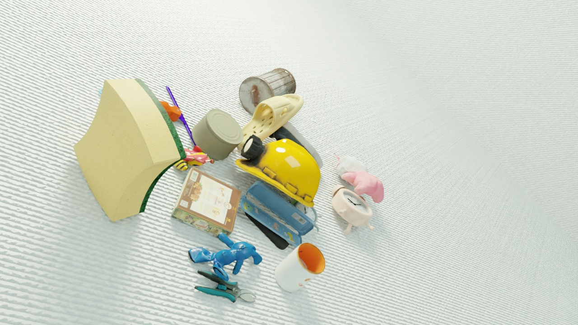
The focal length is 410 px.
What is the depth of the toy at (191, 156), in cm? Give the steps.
Edge pixels: (173, 165), (208, 156)
Real size parallel to the image plane ≈ 9.5 cm
Apparent size = √((208 − 173)² + (165 − 156)²) = 36 px
Depth = focal length × real size ÷ apparent size = 410 × 9.5 ÷ 36 = 108.2 cm
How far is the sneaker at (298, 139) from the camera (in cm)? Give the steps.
Edge pixels: (271, 134), (322, 166)
Real size parallel to the image plane ≈ 19.3 cm
Apparent size = √((322 − 271)² + (166 − 134)²) = 60 px
Depth = focal length × real size ÷ apparent size = 410 × 19.3 ÷ 60 = 131.9 cm
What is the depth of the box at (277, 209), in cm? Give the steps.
Edge pixels: (247, 190), (309, 232)
Real size parallel to the image plane ≈ 19.7 cm
Apparent size = √((309 − 247)² + (232 − 190)²) = 75 px
Depth = focal length × real size ÷ apparent size = 410 × 19.7 ÷ 75 = 107.7 cm
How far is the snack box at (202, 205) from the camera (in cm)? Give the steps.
Edge pixels: (180, 191), (236, 215)
Real size parallel to the image plane ≈ 14.8 cm
Apparent size = √((236 − 180)² + (215 − 191)²) = 61 px
Depth = focal length × real size ÷ apparent size = 410 × 14.8 ÷ 61 = 99.5 cm
